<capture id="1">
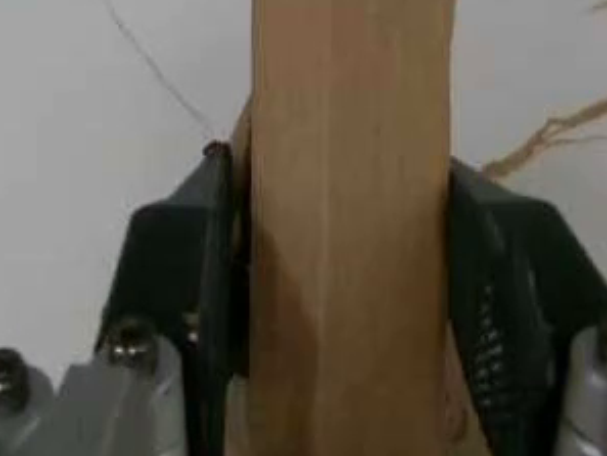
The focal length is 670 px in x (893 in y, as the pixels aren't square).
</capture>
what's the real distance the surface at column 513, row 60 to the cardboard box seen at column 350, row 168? about 121mm
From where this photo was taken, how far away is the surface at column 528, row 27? about 226mm
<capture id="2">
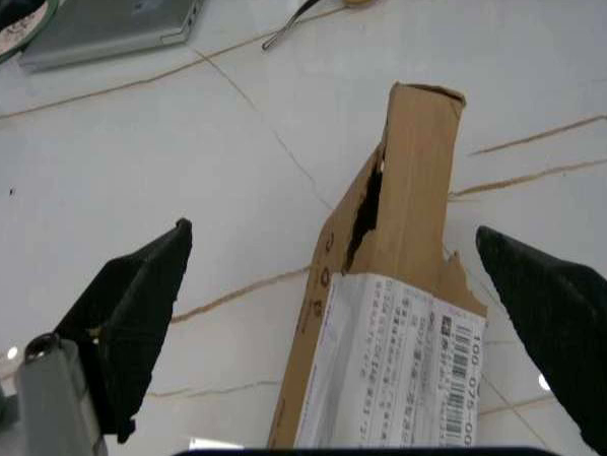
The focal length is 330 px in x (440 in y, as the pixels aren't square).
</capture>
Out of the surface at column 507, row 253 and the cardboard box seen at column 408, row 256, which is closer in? the surface at column 507, row 253
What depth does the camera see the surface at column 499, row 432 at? about 192mm
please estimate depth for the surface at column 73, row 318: about 74mm
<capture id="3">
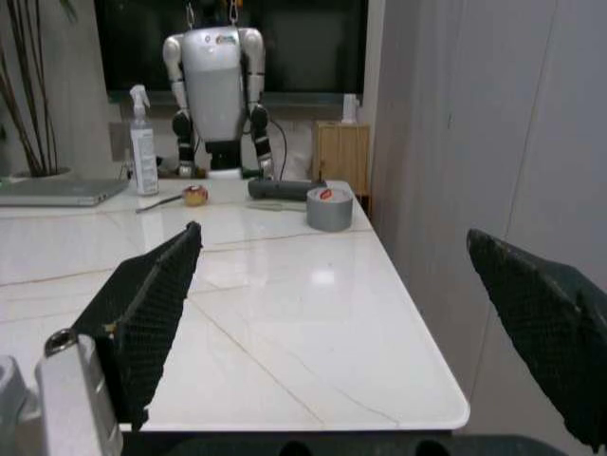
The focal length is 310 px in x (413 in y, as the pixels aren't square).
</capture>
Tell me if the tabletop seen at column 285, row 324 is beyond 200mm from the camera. yes
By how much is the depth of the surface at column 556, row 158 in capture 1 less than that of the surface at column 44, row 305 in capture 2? 94mm
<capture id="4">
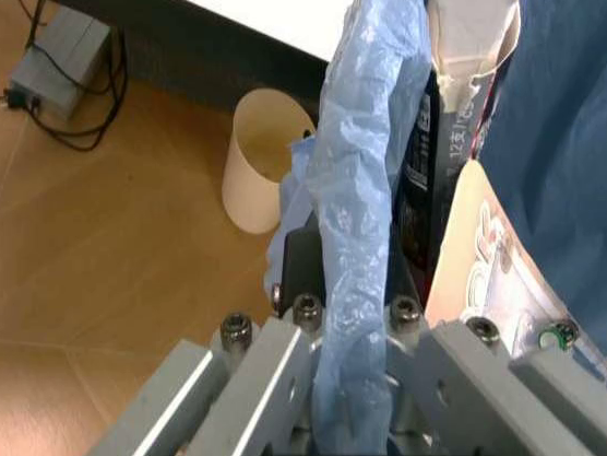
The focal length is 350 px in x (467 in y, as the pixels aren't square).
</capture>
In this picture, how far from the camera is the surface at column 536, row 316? about 162mm
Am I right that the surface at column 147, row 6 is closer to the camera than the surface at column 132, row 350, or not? yes
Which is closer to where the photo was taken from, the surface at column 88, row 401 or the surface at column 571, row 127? the surface at column 571, row 127
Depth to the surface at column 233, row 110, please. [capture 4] about 1128mm
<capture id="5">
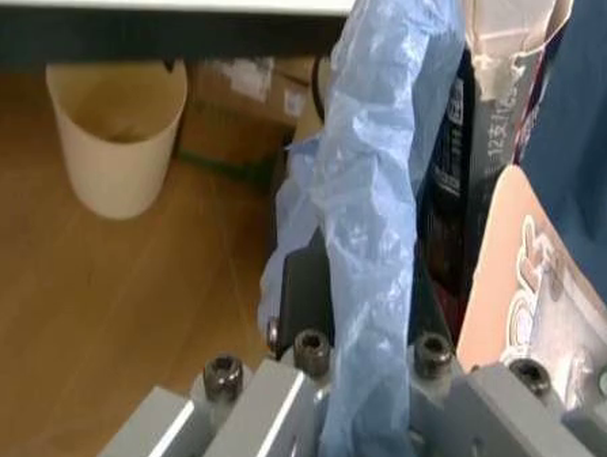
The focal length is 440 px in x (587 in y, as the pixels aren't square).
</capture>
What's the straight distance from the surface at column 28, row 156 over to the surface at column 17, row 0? about 861mm
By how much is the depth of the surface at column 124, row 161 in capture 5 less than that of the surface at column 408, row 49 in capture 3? 878mm
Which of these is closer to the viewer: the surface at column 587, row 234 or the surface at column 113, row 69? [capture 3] the surface at column 587, row 234
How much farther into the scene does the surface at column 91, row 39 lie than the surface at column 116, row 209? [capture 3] about 1634mm
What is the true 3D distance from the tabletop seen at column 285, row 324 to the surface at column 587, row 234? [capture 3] about 756mm
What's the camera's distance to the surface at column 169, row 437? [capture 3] about 286mm
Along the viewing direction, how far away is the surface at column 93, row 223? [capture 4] about 857mm
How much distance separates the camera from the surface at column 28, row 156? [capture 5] about 883mm
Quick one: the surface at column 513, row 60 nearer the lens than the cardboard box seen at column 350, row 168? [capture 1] no
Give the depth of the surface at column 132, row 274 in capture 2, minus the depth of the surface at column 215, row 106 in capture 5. -793mm
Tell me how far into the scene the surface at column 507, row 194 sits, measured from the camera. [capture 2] about 258mm
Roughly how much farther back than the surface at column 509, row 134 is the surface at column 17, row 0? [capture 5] about 38mm
